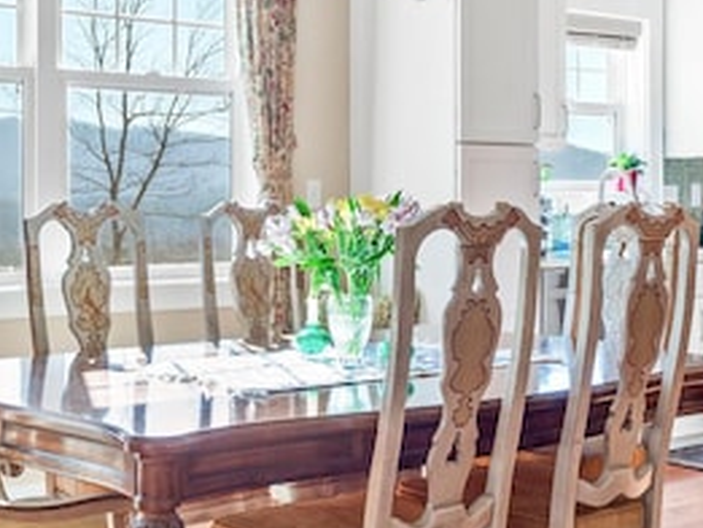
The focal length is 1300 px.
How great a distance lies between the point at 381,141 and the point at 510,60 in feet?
2.08

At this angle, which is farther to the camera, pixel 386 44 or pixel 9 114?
pixel 386 44

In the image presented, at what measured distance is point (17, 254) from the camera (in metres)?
4.64

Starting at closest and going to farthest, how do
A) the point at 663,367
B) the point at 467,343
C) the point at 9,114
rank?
1. the point at 467,343
2. the point at 663,367
3. the point at 9,114

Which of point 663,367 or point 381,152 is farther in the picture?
point 381,152

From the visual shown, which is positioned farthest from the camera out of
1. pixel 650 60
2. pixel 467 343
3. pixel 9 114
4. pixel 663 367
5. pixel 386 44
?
pixel 650 60

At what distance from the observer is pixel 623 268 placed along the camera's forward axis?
405cm

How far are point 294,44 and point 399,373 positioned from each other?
3.06 m

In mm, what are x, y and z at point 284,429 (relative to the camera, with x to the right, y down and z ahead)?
(-129, 313, 2477)

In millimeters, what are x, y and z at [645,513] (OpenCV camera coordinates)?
(673, 571, 3073)

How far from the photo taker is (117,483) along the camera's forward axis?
240 centimetres

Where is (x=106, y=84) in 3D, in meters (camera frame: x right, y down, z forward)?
(-0.92, -0.67, 4.80)

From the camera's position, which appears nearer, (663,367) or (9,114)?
(663,367)

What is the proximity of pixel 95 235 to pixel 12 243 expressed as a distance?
114 centimetres

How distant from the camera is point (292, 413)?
8.43 feet

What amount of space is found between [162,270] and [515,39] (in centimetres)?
179

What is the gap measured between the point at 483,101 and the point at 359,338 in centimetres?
232

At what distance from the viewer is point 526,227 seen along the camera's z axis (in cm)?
248

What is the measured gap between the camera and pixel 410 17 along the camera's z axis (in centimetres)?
534

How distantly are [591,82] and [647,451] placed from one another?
3940 mm

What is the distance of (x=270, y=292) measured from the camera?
392cm

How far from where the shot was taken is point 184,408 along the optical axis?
2.62 meters

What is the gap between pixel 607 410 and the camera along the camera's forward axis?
10.1 ft
